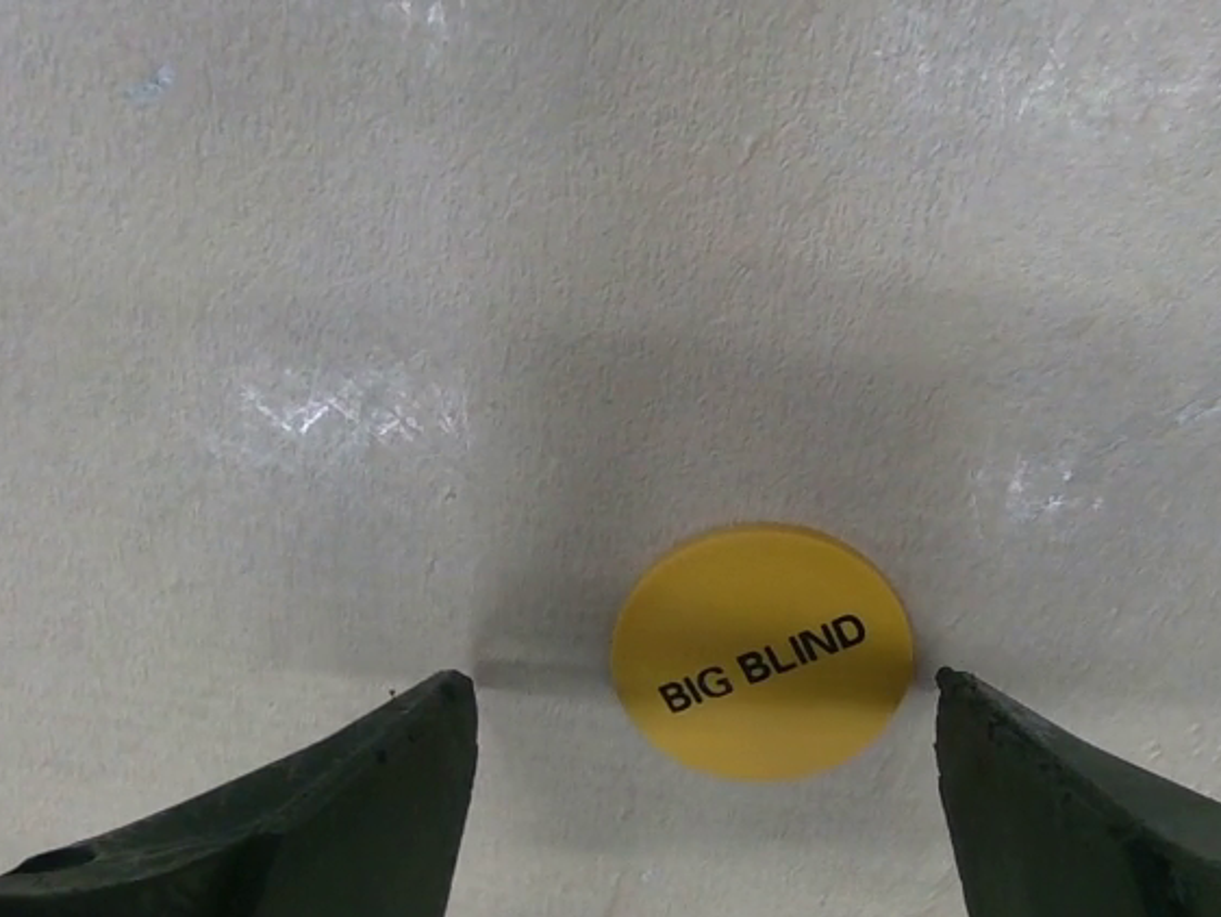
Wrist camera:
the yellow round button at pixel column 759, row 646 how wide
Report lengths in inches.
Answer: ~2 in
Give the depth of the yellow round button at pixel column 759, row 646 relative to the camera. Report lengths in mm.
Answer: ~151 mm
